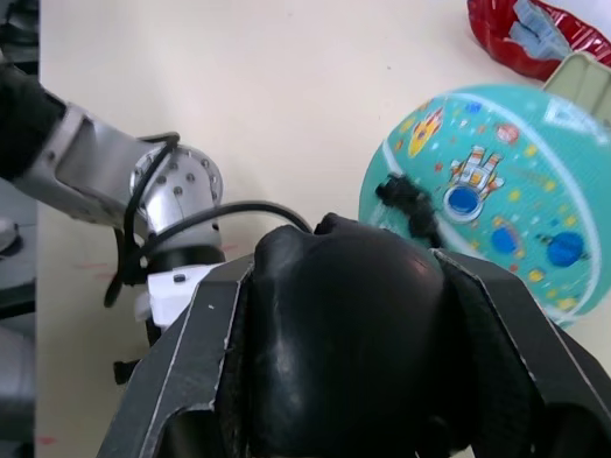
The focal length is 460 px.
The segment joining the spot at pixel (413, 119) and the black T-handle @ (339, 359) has a length of 239 mm.
The range from the camera to the spot at pixel (540, 318) is 65 mm.
In this image, the depth of the black T-handle @ (339, 359) is roughly 68 mm.
Measured from the camera, the farther of the spot at pixel (164, 335) and the spot at pixel (43, 188) is the spot at pixel (43, 188).
The distance between the lens and the spot at pixel (191, 189) is 277 mm.
From the look of it, the spot at pixel (2, 226) is 1118 mm from the camera.
The picture puts the spot at pixel (413, 119) at a depth of 282 mm.
From where the picture was taken, the spot at pixel (55, 105) is about 259 mm away.
